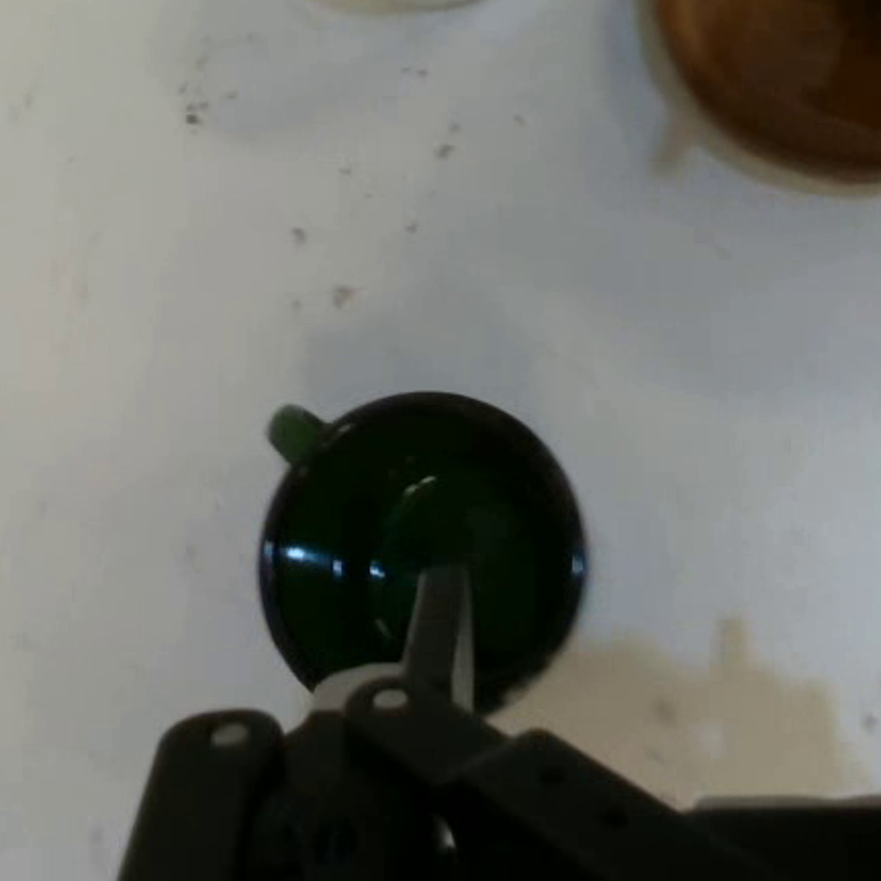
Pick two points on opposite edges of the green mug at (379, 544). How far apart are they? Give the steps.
Actual span ≈ 9.0 cm
Endpoints: (262, 533), (588, 564)
Span in the image = √((588 − 262)² + (564 − 533)²) = 327 px
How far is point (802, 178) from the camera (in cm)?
41.0
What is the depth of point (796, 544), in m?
0.391
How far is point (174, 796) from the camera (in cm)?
11.2
